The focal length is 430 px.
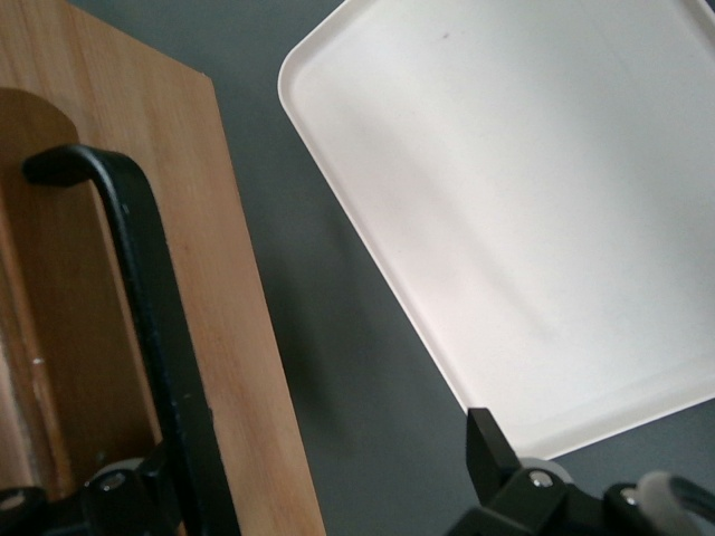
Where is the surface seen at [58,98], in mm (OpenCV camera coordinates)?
(-99, -55, 139)

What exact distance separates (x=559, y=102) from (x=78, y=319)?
316mm

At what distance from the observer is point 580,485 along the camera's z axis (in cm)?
33.2

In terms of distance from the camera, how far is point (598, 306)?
31.0 cm

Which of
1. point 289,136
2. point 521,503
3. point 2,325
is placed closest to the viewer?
point 521,503

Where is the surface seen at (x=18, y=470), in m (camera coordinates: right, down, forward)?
(-0.087, 0.051, 0.108)

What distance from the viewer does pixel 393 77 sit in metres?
0.34

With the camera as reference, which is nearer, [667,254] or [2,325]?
[2,325]

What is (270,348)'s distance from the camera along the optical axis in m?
0.22

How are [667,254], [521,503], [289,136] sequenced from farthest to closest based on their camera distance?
[289,136]
[667,254]
[521,503]

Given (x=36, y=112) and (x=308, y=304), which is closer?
(x=36, y=112)

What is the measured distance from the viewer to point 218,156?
222 millimetres

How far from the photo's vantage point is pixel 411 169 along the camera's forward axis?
34.3 centimetres

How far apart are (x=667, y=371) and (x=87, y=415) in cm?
34.5

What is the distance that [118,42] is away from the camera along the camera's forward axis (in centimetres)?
17.2

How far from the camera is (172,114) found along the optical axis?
0.19 metres

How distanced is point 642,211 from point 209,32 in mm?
390

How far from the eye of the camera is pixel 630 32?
285mm

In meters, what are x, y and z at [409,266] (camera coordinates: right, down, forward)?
(0.038, -0.002, 0.353)

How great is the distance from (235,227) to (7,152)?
11.0 cm

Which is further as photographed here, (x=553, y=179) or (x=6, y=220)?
(x=553, y=179)

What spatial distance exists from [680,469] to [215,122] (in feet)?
1.27

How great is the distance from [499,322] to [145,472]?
0.917ft
